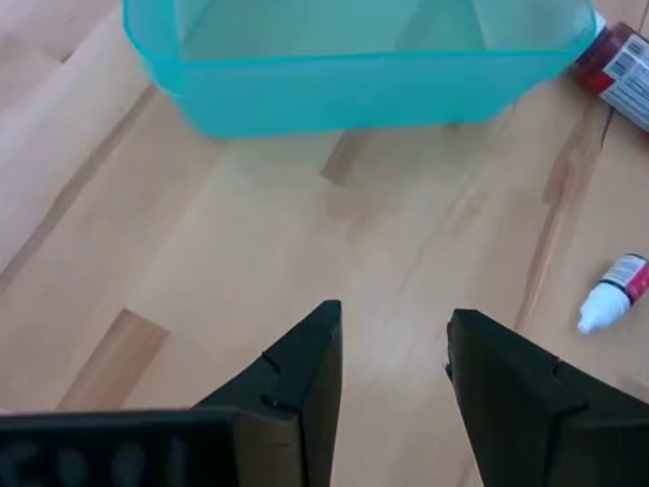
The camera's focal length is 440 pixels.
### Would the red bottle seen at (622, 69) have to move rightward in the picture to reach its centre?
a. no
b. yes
a

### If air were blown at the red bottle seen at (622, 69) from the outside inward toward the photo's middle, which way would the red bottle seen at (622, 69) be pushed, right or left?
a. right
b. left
b

